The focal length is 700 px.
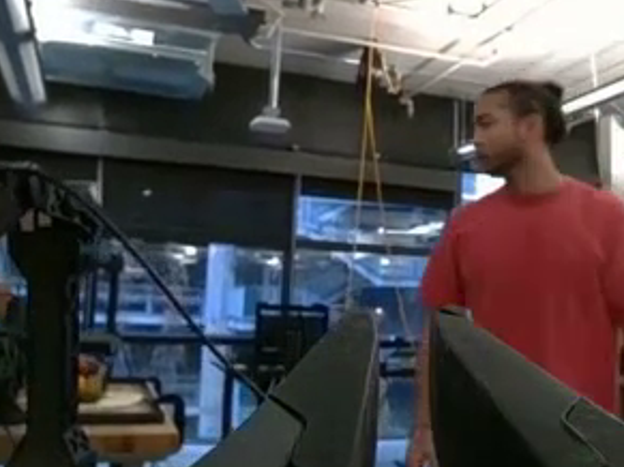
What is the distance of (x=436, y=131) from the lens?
16.640ft

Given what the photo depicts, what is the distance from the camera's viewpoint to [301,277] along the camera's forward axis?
15.637 feet

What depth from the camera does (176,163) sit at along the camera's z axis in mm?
4550

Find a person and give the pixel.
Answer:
[543,330]

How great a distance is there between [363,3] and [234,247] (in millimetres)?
1840

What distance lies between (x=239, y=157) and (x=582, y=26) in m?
2.23

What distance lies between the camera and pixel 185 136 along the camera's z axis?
4.50 metres

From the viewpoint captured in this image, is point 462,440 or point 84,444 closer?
point 462,440

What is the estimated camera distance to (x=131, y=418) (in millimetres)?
1814

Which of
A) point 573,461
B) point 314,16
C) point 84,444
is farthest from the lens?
point 314,16

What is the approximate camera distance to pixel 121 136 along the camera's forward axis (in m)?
4.38

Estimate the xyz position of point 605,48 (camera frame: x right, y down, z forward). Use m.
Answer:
(1.682, -1.061, 3.902)

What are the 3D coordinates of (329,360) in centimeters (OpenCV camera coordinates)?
(0.2, 1.6, 8.7)

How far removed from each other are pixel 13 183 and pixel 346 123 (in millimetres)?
4390

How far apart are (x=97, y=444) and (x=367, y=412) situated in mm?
1704

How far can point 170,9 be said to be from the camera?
3.36 metres

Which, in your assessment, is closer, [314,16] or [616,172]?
[314,16]

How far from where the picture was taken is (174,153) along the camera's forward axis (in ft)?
14.74
